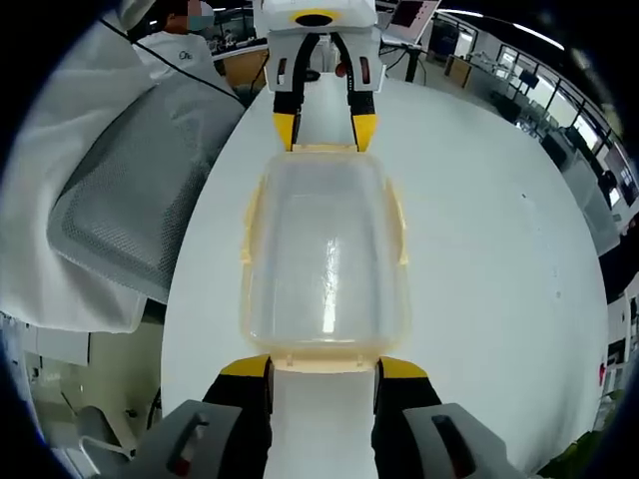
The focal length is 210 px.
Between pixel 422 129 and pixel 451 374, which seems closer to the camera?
pixel 451 374

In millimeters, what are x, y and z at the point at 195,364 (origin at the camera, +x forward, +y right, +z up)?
(166, -129, -113)

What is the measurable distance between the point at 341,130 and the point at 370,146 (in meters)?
0.063

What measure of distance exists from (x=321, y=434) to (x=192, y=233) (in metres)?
0.269

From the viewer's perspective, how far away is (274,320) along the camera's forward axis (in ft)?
0.571

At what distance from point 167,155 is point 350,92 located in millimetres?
281

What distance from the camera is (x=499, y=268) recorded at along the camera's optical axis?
0.205 meters

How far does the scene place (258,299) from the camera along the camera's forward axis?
185 millimetres

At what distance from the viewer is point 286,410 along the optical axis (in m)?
0.152

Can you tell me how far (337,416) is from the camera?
0.491 feet

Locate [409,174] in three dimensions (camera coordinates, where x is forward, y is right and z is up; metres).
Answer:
(0.268, 0.127, 0.116)

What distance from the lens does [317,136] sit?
30.3 cm

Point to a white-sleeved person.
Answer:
[60, 150]

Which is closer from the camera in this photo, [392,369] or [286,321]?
[392,369]

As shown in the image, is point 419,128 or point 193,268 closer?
point 193,268

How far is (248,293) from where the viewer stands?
19.3cm

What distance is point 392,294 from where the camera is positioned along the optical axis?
195 millimetres

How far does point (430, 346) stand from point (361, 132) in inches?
8.48
